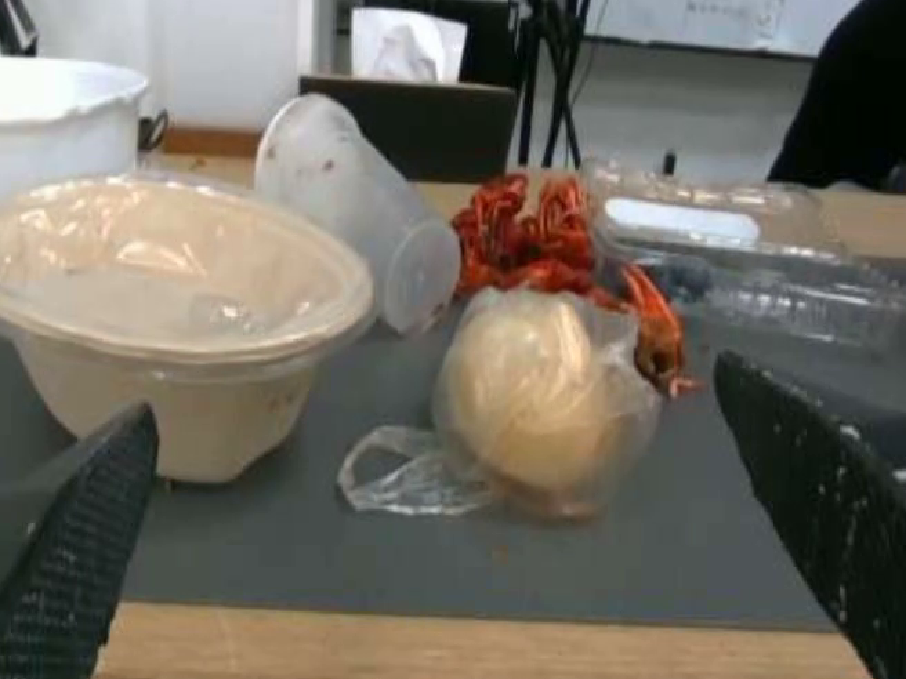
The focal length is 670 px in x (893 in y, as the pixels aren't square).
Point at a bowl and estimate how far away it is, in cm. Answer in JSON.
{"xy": [176, 291], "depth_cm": 33.4}
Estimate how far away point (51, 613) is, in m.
0.084
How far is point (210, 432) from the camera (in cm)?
25.4
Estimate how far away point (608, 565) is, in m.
0.257
